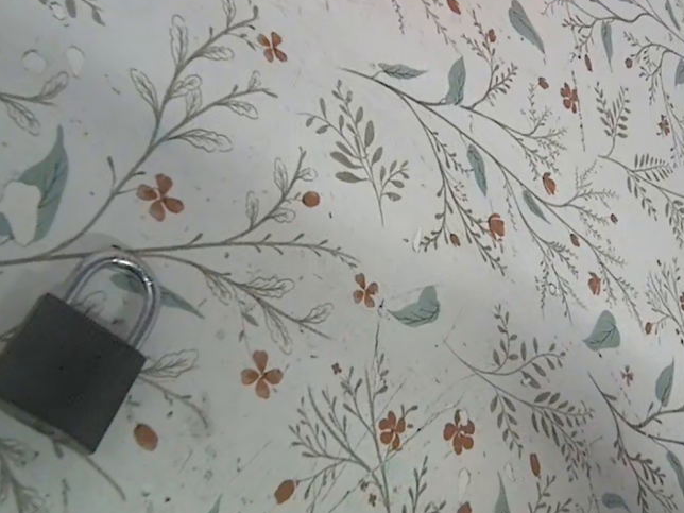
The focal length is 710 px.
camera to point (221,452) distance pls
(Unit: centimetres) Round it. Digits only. 23
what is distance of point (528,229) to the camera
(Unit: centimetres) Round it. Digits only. 34
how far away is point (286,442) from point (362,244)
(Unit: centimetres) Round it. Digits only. 8
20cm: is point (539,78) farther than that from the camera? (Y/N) Y
